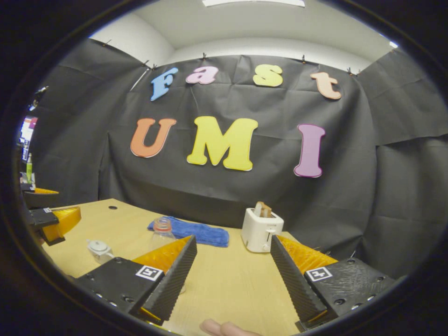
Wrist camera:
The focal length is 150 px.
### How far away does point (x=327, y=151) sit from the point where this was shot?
0.629 metres

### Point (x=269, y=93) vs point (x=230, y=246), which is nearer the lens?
point (x=230, y=246)

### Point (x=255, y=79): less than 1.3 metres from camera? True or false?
true

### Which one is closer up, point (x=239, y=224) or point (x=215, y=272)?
point (x=215, y=272)

